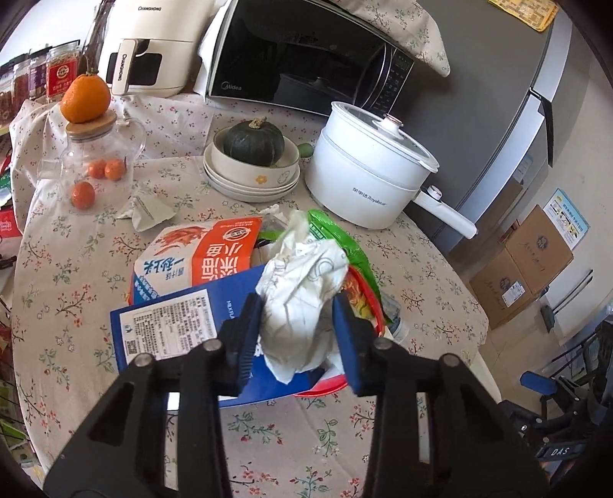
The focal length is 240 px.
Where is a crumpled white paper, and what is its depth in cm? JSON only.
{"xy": [302, 276], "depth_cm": 11.3}
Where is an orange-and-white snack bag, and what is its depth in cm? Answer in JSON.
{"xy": [199, 256], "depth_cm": 18.6}
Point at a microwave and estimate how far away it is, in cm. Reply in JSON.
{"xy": [302, 57], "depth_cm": 36.2}
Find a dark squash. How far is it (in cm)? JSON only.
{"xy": [254, 139], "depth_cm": 32.5}
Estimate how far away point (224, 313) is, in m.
0.14
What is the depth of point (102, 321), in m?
0.17
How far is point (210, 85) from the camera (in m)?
0.34
